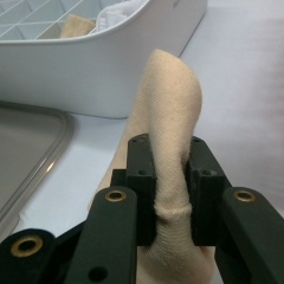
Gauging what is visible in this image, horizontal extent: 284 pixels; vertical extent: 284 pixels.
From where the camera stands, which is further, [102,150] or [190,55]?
[190,55]

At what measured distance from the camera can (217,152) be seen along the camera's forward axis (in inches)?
6.83

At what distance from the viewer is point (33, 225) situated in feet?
0.56

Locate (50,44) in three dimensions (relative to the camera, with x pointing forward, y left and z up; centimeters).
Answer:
(17.2, 6.1, 6.5)

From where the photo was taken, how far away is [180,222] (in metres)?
0.07

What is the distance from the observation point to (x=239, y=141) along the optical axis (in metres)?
0.17

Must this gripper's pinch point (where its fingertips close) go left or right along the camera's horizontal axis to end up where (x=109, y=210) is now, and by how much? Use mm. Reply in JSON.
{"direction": "left", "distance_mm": 18}

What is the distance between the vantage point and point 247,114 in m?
0.19

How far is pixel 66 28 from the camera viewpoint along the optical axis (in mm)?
229

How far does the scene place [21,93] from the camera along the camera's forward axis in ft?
0.81

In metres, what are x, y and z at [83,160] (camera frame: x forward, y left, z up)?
(0.200, 0.045, -0.014)

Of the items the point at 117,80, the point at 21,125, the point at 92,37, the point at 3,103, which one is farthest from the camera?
the point at 3,103

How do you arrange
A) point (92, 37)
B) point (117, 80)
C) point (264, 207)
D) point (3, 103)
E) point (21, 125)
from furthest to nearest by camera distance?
point (3, 103) > point (21, 125) > point (117, 80) > point (92, 37) > point (264, 207)

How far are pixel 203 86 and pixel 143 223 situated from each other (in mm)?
171

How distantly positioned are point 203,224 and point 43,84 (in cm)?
19.0

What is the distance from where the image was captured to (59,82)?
0.20 meters

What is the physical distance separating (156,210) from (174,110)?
30 mm

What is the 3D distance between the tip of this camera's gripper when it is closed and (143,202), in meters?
0.04

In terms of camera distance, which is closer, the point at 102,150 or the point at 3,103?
the point at 102,150

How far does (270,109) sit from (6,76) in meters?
0.22

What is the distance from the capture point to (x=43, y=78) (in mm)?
209

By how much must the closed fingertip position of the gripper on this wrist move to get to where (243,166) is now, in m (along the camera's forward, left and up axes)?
(0.049, -0.054, -0.009)

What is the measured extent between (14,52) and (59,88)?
41 millimetres

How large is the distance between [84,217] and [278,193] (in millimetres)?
118

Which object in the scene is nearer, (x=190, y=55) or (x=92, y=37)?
(x=92, y=37)

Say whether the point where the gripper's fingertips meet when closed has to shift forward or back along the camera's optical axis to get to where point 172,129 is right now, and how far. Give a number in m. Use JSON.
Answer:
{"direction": "back", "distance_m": 0.037}

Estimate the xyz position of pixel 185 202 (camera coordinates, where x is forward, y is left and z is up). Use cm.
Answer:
(7.6, -1.3, -1.8)
